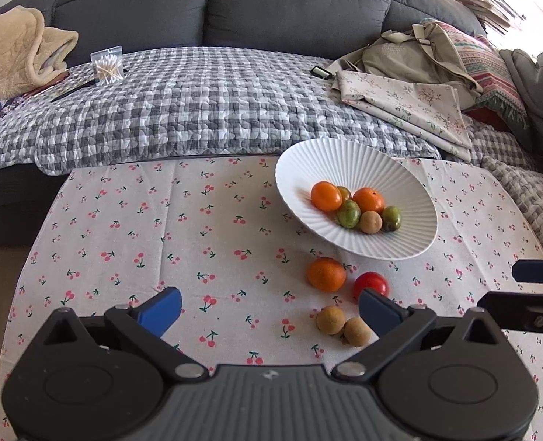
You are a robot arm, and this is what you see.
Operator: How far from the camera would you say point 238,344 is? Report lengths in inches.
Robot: Estimated at 8.9 inches.
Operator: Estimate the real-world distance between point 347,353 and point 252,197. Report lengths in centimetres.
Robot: The distance is about 21.7 centimetres.
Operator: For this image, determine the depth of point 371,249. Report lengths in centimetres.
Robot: 26.6 centimetres from the camera.
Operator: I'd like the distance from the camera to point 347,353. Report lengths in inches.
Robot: Approximately 8.9 inches.
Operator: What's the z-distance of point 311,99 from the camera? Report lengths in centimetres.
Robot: Depth: 45.9 centimetres.
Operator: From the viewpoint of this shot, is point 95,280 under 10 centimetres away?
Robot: Nope
